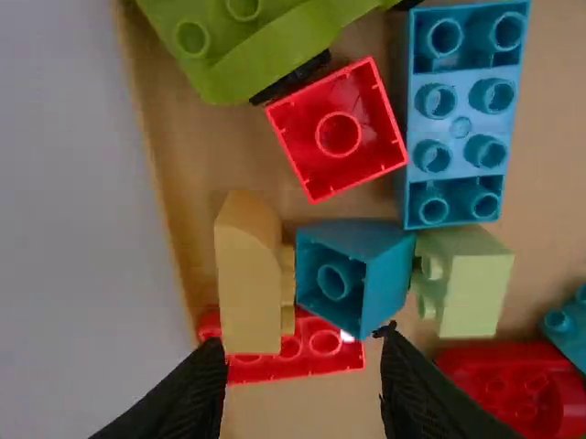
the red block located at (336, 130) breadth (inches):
1.3
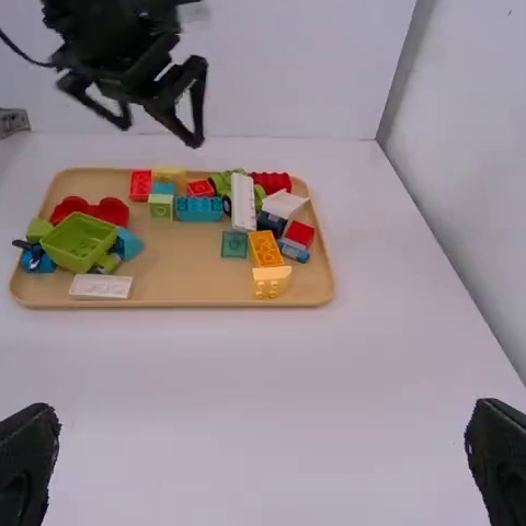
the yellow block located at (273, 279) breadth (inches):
1.6
